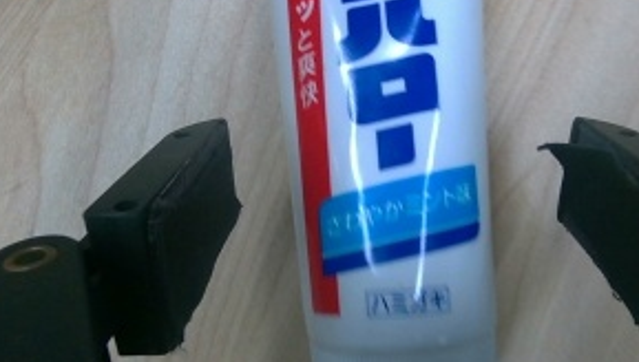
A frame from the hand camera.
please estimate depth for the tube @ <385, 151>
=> That's 3.5 in.
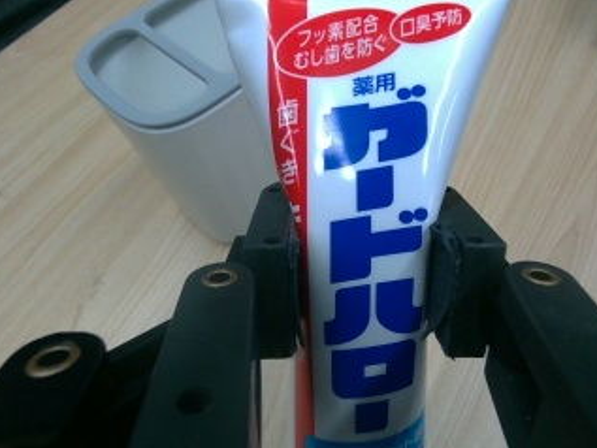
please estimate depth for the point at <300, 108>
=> That's 3.3 in.
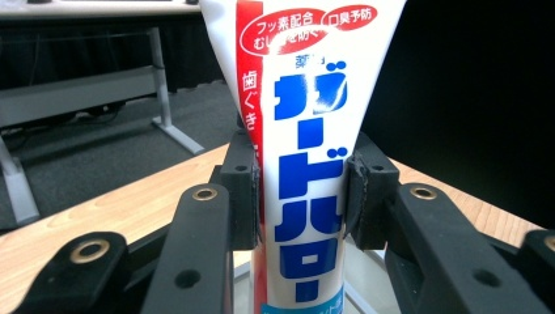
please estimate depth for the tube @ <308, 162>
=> That's 3.5 in.
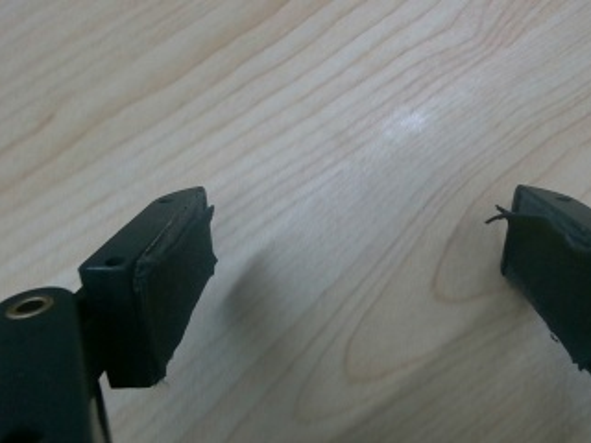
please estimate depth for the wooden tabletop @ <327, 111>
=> That's 5.0 in.
